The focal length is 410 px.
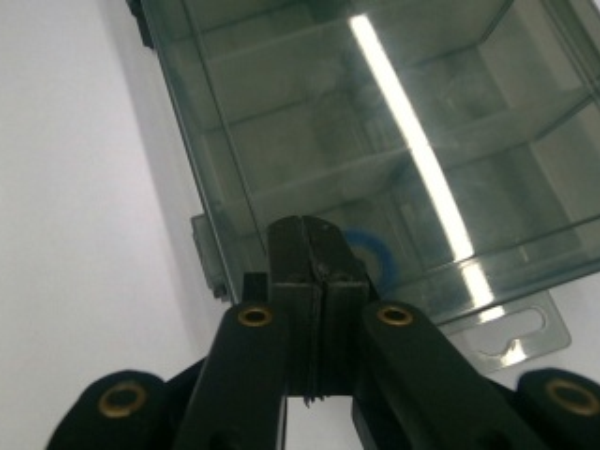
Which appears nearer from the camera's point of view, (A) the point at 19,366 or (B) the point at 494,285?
(B) the point at 494,285

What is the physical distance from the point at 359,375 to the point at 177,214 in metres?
0.109

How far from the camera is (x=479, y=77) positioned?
0.587 feet

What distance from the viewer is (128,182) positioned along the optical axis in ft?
0.535

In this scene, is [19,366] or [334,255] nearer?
[334,255]

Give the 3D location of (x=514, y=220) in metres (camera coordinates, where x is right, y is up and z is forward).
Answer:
(0.082, 0.002, 0.164)

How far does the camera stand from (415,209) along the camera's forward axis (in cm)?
16.3

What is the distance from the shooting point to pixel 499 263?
11.8 centimetres

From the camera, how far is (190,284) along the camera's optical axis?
0.155 metres

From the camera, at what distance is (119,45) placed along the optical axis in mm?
178

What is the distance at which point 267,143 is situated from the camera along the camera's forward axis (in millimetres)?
168

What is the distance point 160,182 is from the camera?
0.164m

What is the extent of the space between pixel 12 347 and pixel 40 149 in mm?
82

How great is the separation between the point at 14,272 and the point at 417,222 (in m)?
0.160

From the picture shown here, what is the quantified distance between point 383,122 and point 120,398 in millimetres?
148

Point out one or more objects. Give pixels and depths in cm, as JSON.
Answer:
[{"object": "box", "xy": [402, 132], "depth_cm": 17.1}]

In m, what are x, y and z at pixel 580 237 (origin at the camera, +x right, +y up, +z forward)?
(0.106, -0.005, 0.164)

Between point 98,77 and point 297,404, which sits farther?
point 98,77
